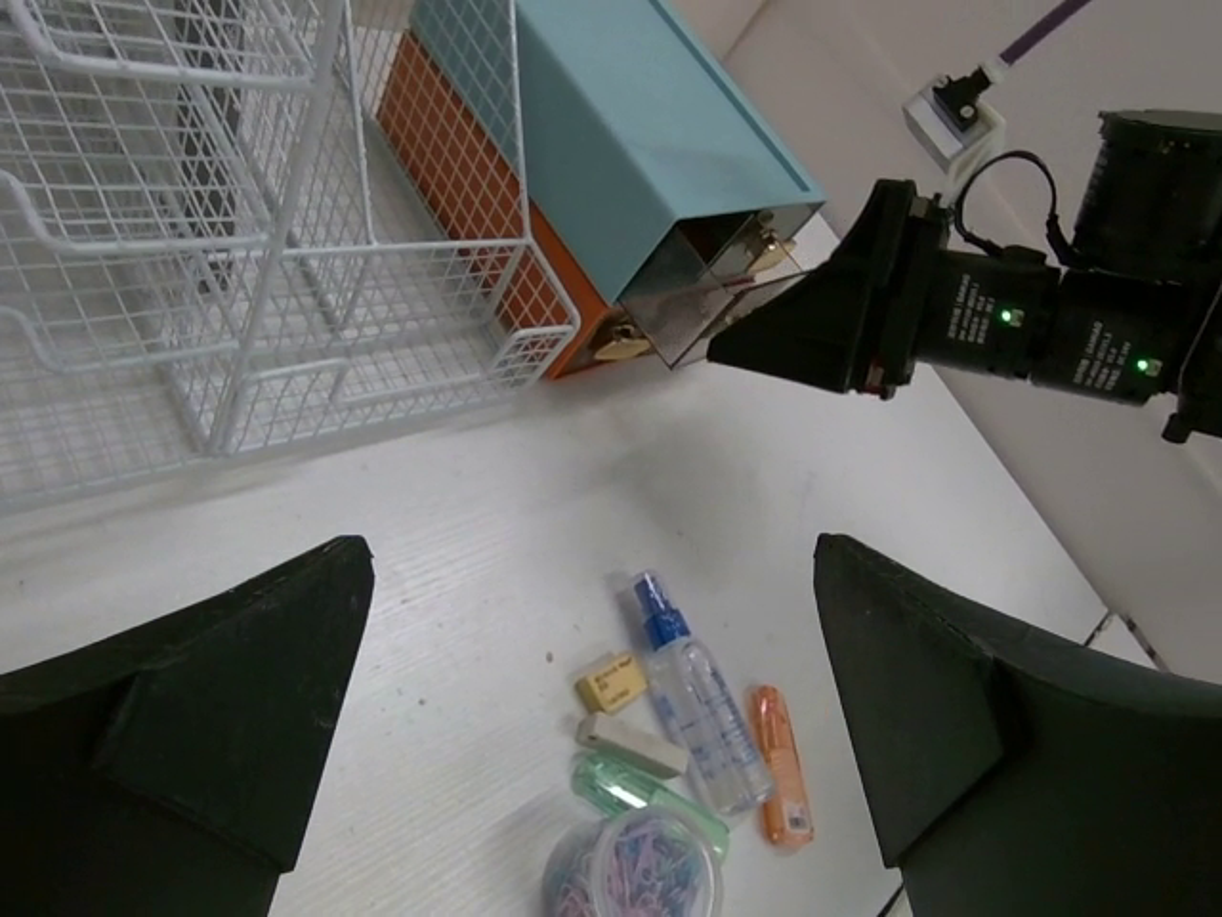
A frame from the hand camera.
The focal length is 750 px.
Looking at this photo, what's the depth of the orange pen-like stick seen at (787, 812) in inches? roughly 16 in
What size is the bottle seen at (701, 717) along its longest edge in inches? roughly 5 in
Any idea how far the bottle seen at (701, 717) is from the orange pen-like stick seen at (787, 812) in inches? roughly 3 in
